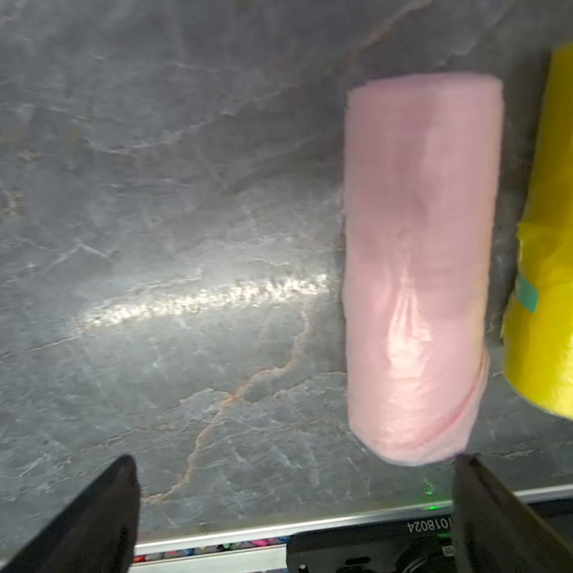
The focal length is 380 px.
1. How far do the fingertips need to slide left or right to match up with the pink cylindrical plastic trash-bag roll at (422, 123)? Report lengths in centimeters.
right 3.7
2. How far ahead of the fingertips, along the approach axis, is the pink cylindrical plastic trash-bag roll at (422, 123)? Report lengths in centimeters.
5.3
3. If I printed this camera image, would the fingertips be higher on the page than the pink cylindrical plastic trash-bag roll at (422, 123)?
no
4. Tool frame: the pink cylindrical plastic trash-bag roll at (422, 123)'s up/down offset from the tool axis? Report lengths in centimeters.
up 7.3
